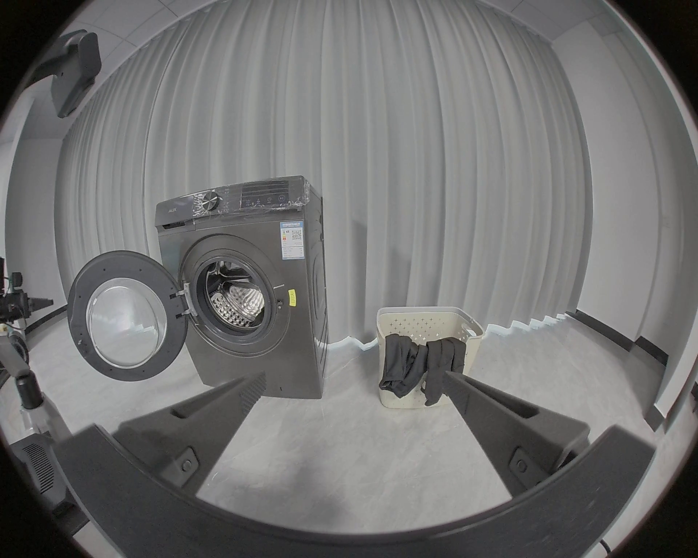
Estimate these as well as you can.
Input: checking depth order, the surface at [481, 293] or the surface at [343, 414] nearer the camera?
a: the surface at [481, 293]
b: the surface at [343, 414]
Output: b
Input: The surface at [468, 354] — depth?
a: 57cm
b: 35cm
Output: a
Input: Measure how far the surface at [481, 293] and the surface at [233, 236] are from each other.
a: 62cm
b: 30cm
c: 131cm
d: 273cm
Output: c
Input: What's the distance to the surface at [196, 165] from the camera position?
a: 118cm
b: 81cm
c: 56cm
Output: b
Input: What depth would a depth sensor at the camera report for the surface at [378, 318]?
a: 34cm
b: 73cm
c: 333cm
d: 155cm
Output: b
